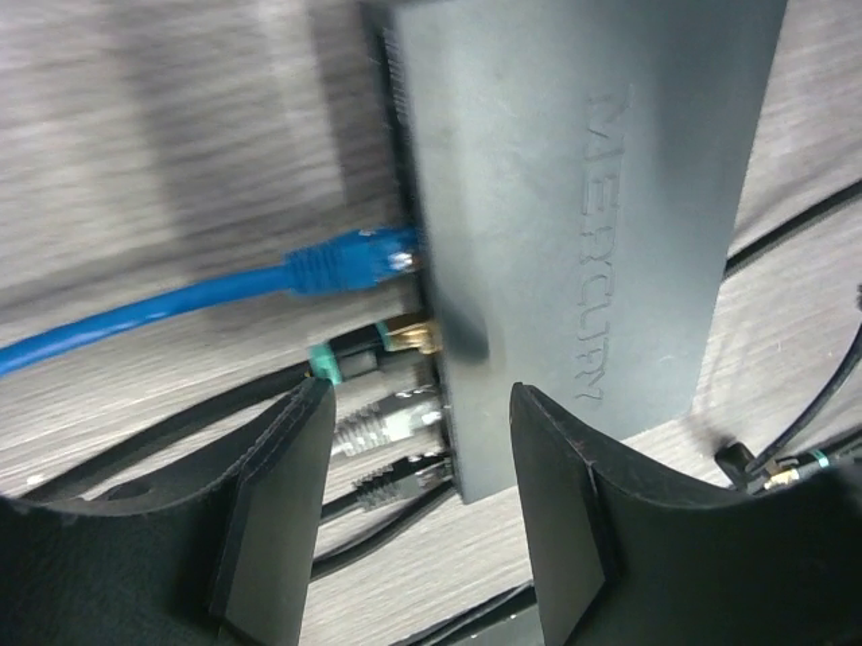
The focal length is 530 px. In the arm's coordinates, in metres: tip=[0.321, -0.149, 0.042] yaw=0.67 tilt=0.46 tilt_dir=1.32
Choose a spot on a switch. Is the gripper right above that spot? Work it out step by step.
Switch: at (579, 202)
Where the gripper would land: (406, 366)
Offset right in the picture ≈ 0.045 m
Offset up in the picture ≈ 0.050 m
Picture right, in the arm's axes = (cos(yaw), sin(yaw)) = (cos(0.67), sin(0.67)) = (0.784, 0.621)
Picture up, in the arm's axes = (-sin(yaw), cos(yaw)) = (-0.621, 0.784)
Move = offset right × picture right + offset up × picture up = 0.045 × (0.784, 0.621) + 0.050 × (-0.621, 0.784) = (0.004, 0.067) m
New position = tip + move = (0.321, -0.149) + (0.004, 0.067) = (0.325, -0.082) m
Distance to move = √(0.004² + 0.067²) = 0.067 m
Lined up (within 0.02 m)? 0.067 ≥ 0.02, so no
